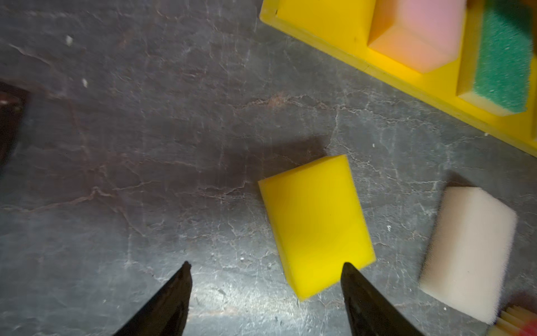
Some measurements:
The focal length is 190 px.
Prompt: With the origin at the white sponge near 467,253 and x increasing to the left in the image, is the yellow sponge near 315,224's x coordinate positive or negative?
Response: positive

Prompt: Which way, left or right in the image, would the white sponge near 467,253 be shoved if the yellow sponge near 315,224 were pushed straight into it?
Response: right

